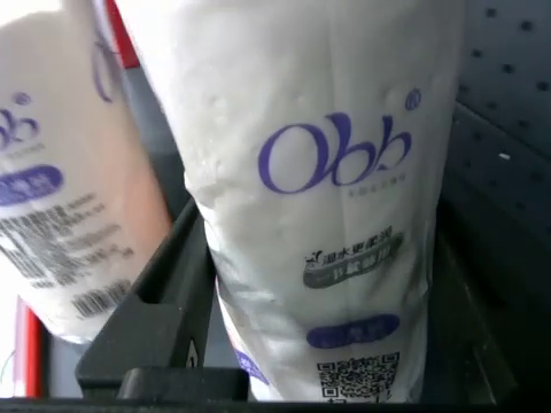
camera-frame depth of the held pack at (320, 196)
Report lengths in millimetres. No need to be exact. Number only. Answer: 76
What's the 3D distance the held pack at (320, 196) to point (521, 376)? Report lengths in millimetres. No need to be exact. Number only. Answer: 47
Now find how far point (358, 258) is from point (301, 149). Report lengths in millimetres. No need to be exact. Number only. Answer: 30
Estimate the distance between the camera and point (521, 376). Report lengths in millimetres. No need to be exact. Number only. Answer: 63
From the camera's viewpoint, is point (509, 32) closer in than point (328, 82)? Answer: No
